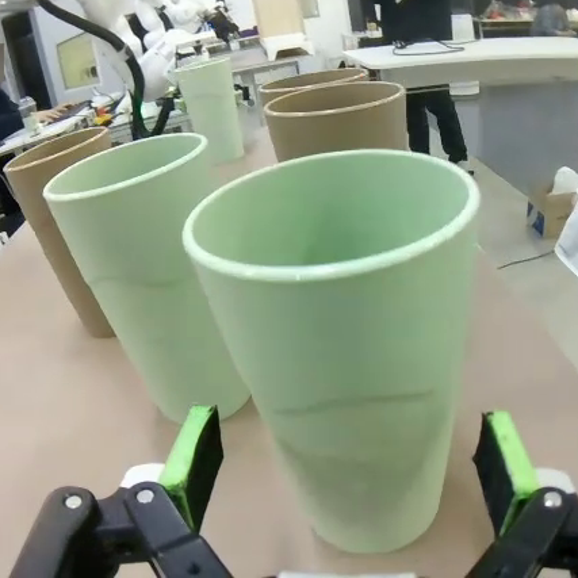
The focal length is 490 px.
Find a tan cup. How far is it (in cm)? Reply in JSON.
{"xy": [358, 114], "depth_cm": 25.4}
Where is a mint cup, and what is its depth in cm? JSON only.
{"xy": [336, 232], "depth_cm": 19.2}
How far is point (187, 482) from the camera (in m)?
0.10
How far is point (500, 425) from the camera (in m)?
0.12
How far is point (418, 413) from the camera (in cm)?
14.4
